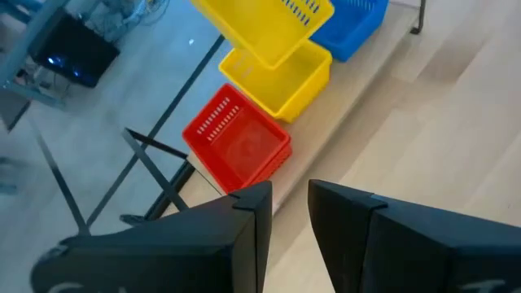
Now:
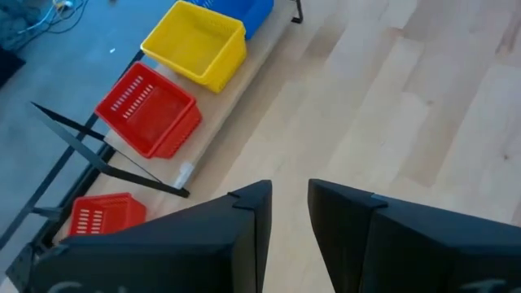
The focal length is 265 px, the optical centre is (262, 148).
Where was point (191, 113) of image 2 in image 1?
[284, 150]
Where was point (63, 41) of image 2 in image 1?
[150, 32]
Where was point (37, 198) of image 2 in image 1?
[125, 176]
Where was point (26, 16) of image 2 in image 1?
[123, 10]
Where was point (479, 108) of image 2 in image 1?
out of view
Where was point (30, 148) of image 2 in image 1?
[121, 131]
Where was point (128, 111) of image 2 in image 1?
[212, 133]
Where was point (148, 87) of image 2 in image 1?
[234, 108]
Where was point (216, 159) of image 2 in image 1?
[302, 195]
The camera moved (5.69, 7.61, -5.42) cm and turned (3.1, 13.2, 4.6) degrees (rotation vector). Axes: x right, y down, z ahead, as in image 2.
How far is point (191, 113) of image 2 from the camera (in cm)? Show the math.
Same point in image 1: (284, 150)
Lens distortion: small
Corrected for the turn = (284, 150) rotated by (-3.1, -13.2, -4.6) degrees = (223, 165)
Parallax in y = 165 - 113 = 52 px
Pixels from centre = 165 - 148 = 17 px
Depth = (focal length * move down - pixels from centre * move ahead) / parallax = (265 * 7.61 - 17 * (-5.42)) / 52 = (2016.65 - (-92.14)) / 52 = 2108.79 / 52 = 40.6 cm
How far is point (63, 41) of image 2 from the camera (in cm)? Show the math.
Same point in image 1: (150, 32)
Lens distortion: small
Corrected for the turn = (150, 32) rotated by (-3.1, -13.2, -4.6) degrees = (62, 47)
Parallax in y = 47 - 41 = 6 px, too small to triangulate
Estimated depth ~ 221.4 cm
